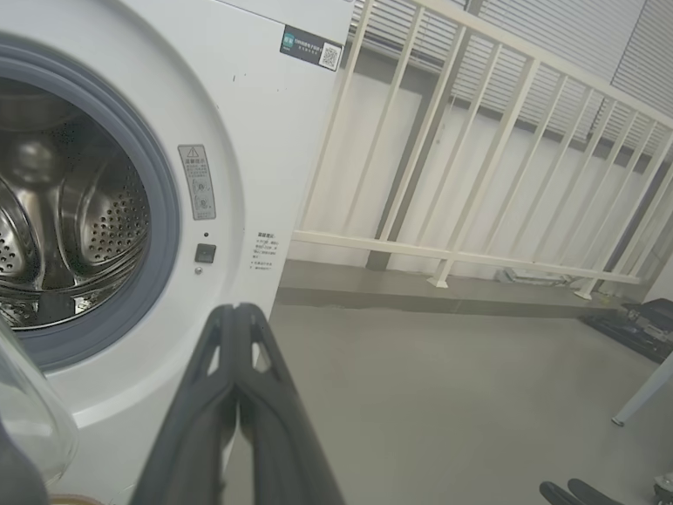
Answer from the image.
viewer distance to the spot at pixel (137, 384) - 0.479 m
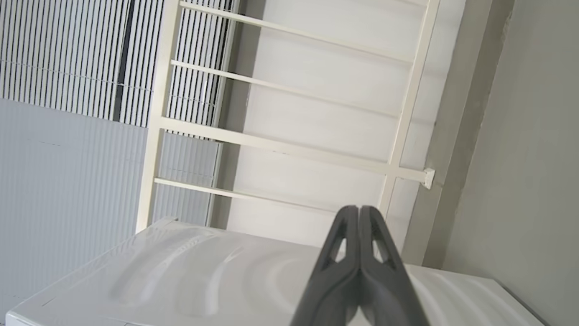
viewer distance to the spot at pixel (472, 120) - 1.032 m
